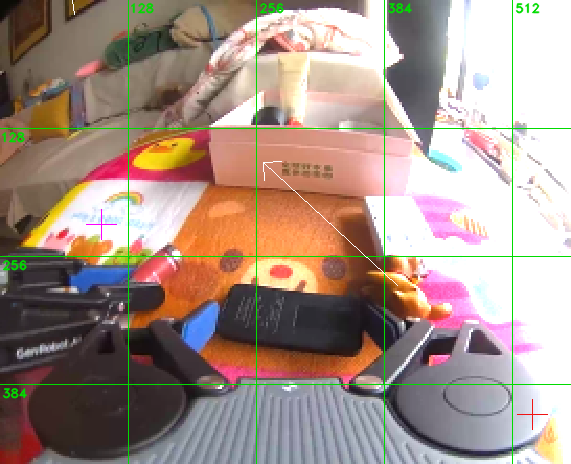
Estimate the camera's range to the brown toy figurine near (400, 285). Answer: 138 millimetres
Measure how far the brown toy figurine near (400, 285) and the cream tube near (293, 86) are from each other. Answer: 329 millimetres
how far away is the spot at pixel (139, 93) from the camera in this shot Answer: 981 millimetres
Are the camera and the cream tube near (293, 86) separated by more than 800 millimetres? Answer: no
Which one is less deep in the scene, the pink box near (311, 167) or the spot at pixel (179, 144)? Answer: the pink box near (311, 167)
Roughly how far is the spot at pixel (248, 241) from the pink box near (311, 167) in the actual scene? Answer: 95 millimetres
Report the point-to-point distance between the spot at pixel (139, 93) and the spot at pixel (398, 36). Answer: 1135 millimetres
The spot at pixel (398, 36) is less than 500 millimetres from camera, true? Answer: no
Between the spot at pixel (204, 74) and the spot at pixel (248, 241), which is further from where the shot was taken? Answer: the spot at pixel (204, 74)
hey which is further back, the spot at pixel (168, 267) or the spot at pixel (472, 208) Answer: the spot at pixel (472, 208)
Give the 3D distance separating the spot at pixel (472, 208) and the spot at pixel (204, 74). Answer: 564 millimetres
